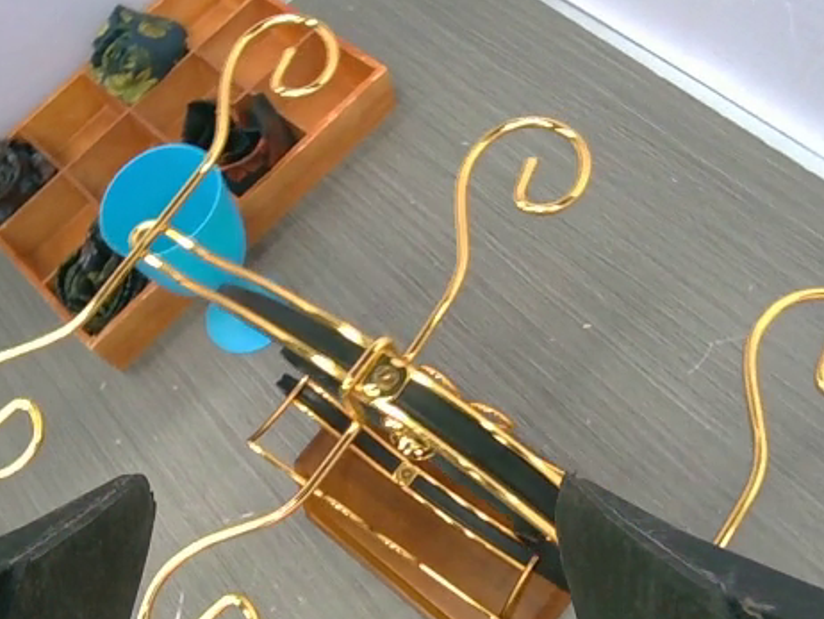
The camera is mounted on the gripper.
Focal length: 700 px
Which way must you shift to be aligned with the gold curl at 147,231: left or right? left
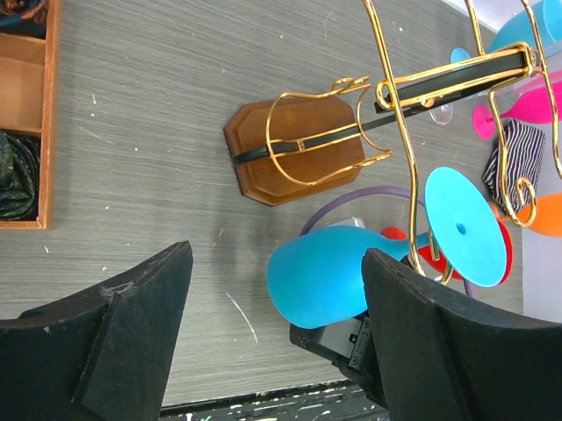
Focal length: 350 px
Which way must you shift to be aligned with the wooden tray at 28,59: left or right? left
